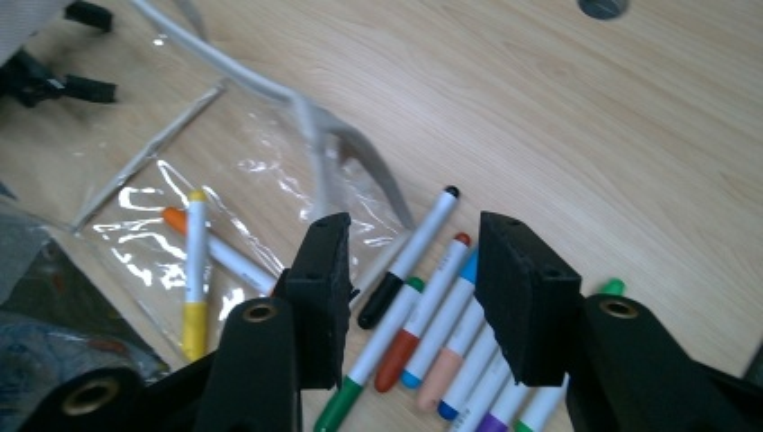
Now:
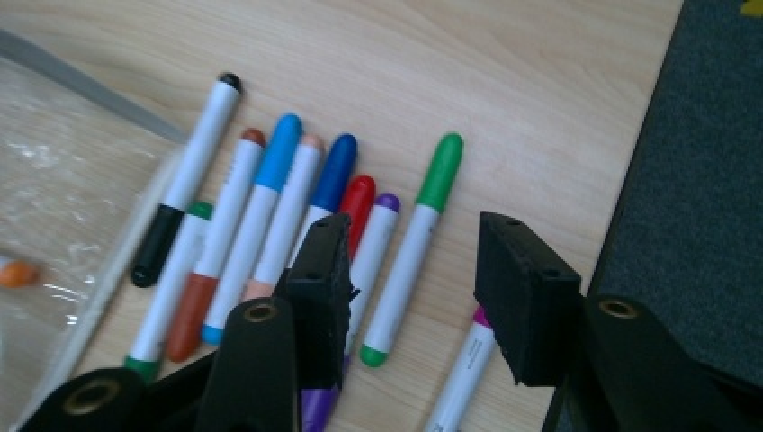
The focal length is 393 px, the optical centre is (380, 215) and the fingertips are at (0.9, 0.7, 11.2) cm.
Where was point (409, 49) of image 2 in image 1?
[591, 200]
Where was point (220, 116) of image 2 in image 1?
[441, 216]
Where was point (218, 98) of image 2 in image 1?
[444, 203]
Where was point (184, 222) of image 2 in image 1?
[402, 289]
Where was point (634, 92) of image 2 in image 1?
out of view
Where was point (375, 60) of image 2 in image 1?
[562, 202]
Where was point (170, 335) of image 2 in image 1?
[378, 371]
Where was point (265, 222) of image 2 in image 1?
[462, 307]
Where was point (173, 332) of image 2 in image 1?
[381, 369]
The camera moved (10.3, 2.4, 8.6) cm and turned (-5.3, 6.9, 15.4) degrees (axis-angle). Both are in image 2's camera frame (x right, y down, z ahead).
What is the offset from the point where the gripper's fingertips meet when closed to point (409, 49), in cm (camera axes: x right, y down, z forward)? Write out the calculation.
Same point in image 1: (591, 200)
Lens distortion: small
Corrected for the turn = (591, 200) rotated by (5.3, -6.9, -15.4) degrees = (521, 118)
Parallax in x = 521 − 409 = 112 px
Pixels from centre = 521 − 380 = 141 px
Depth = (focal length × move right − pixels from centre × move ahead) / parallax = (393 × 10.3 − 141 × 8.6) / 112 = (4047.9 − 1212.6) / 112 = 2835.3 / 112 = 25.3 cm
Right of the camera = (x − centre x) × depth / focal length = (409 − 380) × 25.3 / 393 = 1.9 cm
Down from the camera = (y − centre y) × depth / focal length = (49 − 215) × 25.3 / 393 = -10.7 cm
From the fingertips = (right, down, depth) − fingertips = (1.9, -10.7, 25.3) − (0.9, 0.7, 11.2) = (1.0, -11.4, 14.1) cm
Would closing now pinch that exact spot? no
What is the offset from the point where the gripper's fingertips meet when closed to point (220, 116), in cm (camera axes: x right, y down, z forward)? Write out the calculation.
Same point in image 1: (441, 216)
Lens distortion: small
Corrected for the turn = (441, 216) rotated by (5.3, -6.9, -15.4) degrees = (387, 170)
Parallax in x = 387 − 220 = 167 px
Pixels from centre = 387 − 380 = 7 px
Depth = (focal length × move right − pixels from centre × move ahead) / parallax = (393 × 10.3 − 7 × 8.6) / 167 = (4047.9 − 60.2) / 167 = 3987.7 / 167 = 23.9 cm
Right of the camera = (x − centre x) × depth / focal length = (220 − 380) × 23.9 / 393 = -9.7 cm
Down from the camera = (y − centre y) × depth / focal length = (116 − 215) × 23.9 / 393 = -6.0 cm
From the fingertips = (right, down, depth) − fingertips = (-9.7, -6.0, 23.9) − (0.9, 0.7, 11.2) = (-10.6, -6.7, 12.7) cm
Would closing now pinch that exact spot? no
